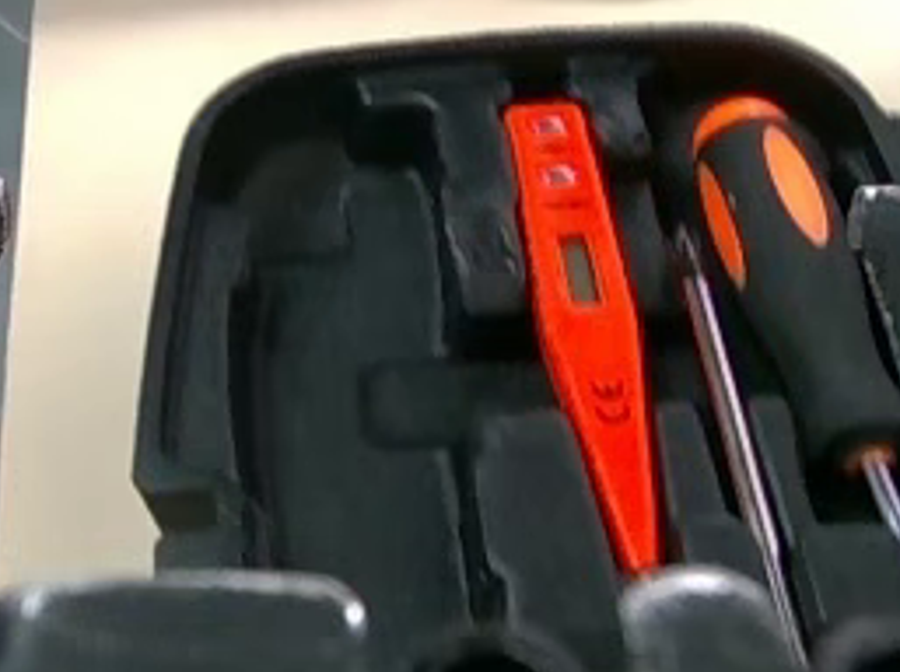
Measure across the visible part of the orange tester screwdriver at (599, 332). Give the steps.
Physical size ~ 1.9 cm
Endpoints: (539, 345), (642, 324)
Size in pixels = sqrt((642 - 539)**2 + (345 - 324)**2) = 105 px
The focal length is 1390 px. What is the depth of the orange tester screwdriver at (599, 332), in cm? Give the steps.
Depth = focal length * physical size / size in pixels = 1390 * 1.9 / 105 = 25.2 cm
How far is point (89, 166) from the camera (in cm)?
33.0
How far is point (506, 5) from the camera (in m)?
0.36
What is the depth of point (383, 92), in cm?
28.5
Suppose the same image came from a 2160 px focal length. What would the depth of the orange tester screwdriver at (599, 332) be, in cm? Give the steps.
Depth = focal length * physical size / size in pixels = 2160 * 1.9 / 105 = 39.1 cm
